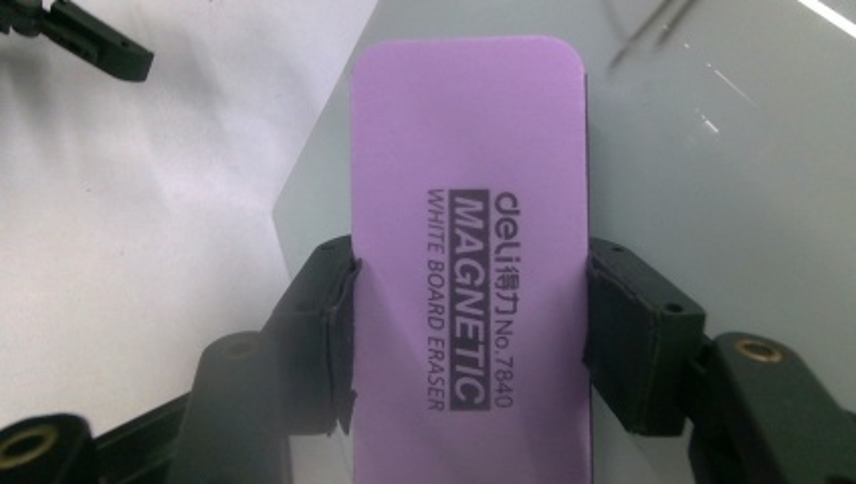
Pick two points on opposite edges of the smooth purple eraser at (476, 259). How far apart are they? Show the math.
Actual span: about 4.4 cm
Endpoints: (364, 261), (585, 259)
Apparent span = sqrt((585 - 364)^2 + (261 - 259)^2) = 221 px
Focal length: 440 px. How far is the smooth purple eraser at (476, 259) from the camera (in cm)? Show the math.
Depth = focal length * actual span / apparent span = 440 * 4.4 / 221 = 8.8 cm
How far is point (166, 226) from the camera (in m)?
0.241
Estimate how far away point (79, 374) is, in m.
0.194
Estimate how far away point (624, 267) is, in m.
0.081
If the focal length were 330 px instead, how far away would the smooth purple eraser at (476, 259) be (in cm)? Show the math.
Depth = focal length * actual span / apparent span = 330 * 4.4 / 221 = 6.6 cm
